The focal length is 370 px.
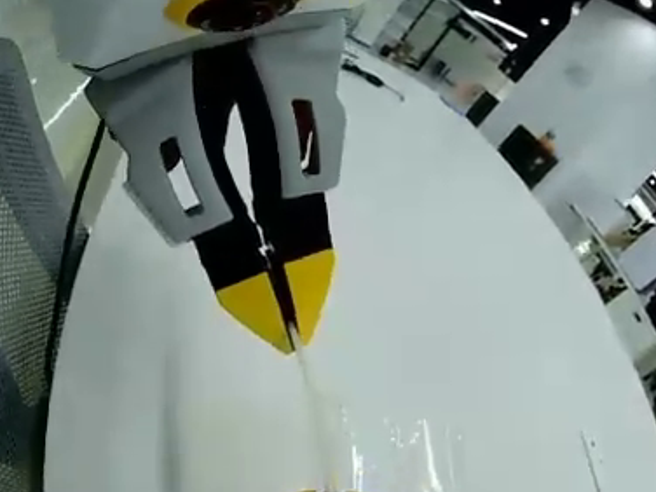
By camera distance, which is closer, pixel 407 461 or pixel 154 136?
pixel 154 136

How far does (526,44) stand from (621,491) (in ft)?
10.712

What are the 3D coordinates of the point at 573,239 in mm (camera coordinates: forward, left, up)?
(2131, -1670, 111)

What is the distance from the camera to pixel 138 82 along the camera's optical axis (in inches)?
3.53

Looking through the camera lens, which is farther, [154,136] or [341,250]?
[341,250]

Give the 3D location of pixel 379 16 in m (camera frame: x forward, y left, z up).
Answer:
(5.109, -0.802, 3.774)

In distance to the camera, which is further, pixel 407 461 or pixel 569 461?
pixel 569 461

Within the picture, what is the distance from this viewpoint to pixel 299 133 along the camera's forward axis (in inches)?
4.60

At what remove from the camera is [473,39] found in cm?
477.2

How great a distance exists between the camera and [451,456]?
0.250m

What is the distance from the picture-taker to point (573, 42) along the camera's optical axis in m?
2.003

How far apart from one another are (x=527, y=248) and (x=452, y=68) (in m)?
5.396

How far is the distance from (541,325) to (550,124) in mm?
2199

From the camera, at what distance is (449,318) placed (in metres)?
0.378

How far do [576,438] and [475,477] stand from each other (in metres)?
0.244

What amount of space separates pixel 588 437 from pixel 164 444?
53.8cm

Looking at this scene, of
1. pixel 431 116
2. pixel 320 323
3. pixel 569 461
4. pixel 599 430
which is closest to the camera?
pixel 320 323

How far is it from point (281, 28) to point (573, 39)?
10.121ft

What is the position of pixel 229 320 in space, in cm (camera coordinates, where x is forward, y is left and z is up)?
(24.3, 6.8, -5.0)

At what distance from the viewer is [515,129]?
2.198 metres

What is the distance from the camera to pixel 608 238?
1833 millimetres

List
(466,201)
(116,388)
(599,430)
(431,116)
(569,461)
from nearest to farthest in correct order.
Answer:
(116,388) → (569,461) → (599,430) → (466,201) → (431,116)

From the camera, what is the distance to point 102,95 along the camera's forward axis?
8.6 cm
